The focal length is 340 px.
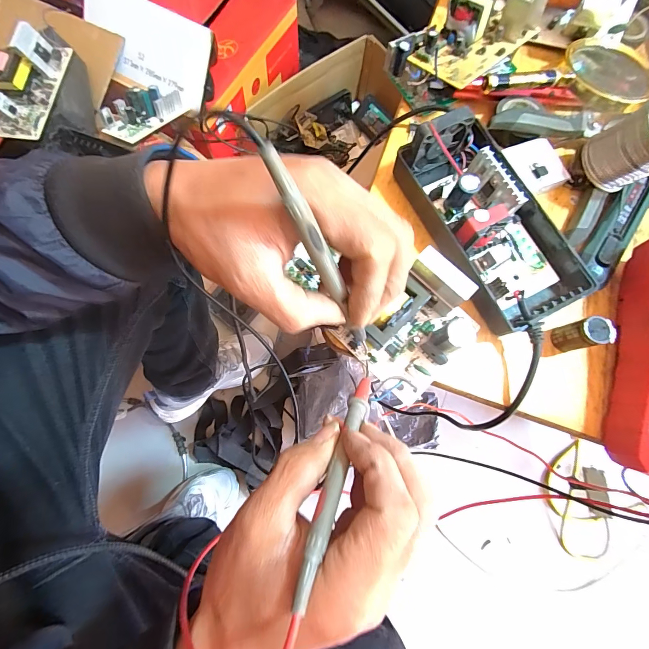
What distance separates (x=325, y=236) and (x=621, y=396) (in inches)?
10.23

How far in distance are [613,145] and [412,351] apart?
240 millimetres

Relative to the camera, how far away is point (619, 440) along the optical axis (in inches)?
9.76

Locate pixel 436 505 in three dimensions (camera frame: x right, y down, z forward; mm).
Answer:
(251, 405, 758)

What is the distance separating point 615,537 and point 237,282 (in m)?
0.983

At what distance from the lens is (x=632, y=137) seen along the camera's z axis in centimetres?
26.8

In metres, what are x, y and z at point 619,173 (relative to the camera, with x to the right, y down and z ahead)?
(0.252, -0.129, 0.290)

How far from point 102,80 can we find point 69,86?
0.101m

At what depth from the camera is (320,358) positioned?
0.430 m

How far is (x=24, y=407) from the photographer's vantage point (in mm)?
307

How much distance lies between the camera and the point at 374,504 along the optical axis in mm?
152

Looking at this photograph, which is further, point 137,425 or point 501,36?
point 137,425

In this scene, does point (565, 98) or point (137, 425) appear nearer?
point (565, 98)

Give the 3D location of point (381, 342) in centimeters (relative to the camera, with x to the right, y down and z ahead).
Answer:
(4.1, 1.3, 24.2)

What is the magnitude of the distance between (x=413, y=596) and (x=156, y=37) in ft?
3.910

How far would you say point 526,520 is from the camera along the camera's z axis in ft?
2.446

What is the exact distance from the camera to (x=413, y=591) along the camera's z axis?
0.706 m

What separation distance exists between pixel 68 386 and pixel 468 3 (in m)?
0.501

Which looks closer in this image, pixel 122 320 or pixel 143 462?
pixel 122 320

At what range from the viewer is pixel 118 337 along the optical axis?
33.5 centimetres

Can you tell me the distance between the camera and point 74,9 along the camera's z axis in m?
0.632
